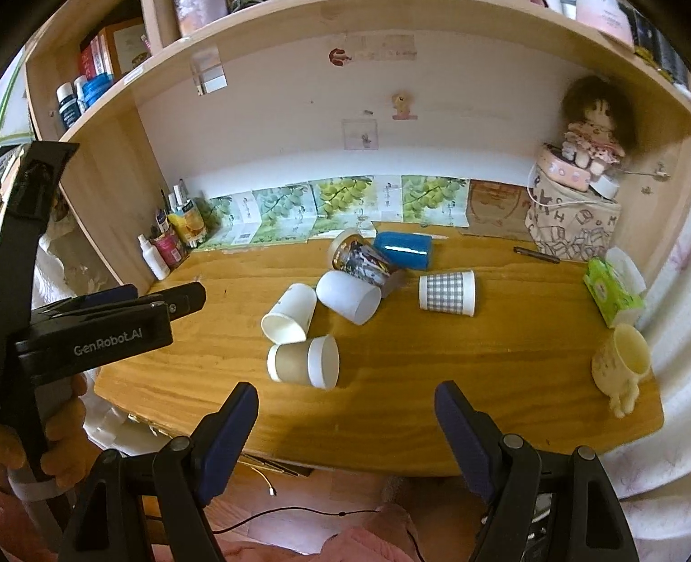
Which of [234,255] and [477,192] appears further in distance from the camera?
[234,255]

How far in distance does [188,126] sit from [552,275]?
0.888 m

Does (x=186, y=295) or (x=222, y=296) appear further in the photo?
(x=222, y=296)

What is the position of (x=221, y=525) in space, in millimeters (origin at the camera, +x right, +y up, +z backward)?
(-512, -962, -710)

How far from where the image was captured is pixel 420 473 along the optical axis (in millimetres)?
266

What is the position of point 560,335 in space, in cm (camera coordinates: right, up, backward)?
(36.1, -8.2, -36.1)

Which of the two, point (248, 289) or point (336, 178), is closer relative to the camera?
point (248, 289)

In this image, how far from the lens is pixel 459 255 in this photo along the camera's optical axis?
0.525 metres

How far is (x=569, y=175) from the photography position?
385 mm

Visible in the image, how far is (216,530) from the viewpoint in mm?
693

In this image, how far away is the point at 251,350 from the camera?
1.403ft

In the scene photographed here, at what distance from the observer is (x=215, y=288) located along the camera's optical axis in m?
0.557

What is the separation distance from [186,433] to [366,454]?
27.4 centimetres

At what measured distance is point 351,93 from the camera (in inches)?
18.49

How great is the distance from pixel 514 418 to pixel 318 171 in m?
0.607

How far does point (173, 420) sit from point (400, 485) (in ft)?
2.714

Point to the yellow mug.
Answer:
[622, 362]

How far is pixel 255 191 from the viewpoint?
0.657 metres
